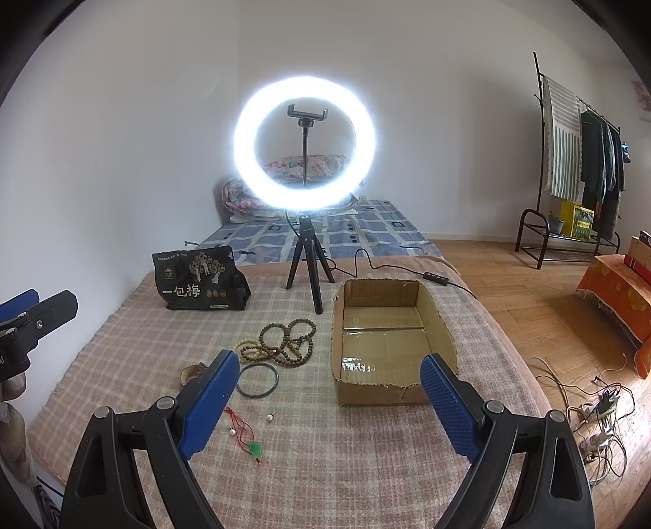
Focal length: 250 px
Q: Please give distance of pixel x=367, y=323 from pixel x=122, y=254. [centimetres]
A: 73.3
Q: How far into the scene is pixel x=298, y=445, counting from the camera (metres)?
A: 0.268
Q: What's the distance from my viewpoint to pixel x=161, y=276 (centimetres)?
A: 52.0
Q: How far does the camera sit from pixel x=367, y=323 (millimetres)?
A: 472
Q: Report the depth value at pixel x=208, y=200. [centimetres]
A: 113.3
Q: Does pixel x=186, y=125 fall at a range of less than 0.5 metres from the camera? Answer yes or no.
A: No
